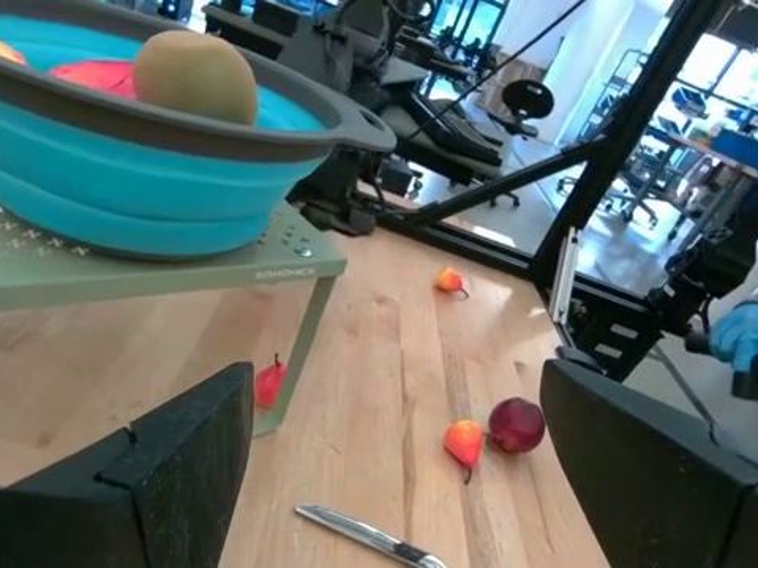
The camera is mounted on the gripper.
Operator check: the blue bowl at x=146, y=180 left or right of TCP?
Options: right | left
left
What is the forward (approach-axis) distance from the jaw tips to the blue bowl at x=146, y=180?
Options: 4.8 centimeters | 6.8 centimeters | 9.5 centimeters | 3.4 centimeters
9.5 centimeters
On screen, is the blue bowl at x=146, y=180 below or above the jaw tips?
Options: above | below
above
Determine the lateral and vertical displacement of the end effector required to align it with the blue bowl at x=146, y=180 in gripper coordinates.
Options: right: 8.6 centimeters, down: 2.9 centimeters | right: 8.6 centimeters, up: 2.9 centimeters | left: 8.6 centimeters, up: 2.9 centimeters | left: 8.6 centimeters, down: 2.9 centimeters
left: 8.6 centimeters, up: 2.9 centimeters
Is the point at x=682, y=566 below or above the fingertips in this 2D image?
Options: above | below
below
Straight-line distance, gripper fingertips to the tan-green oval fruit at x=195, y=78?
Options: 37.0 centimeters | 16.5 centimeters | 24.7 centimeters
16.5 centimeters
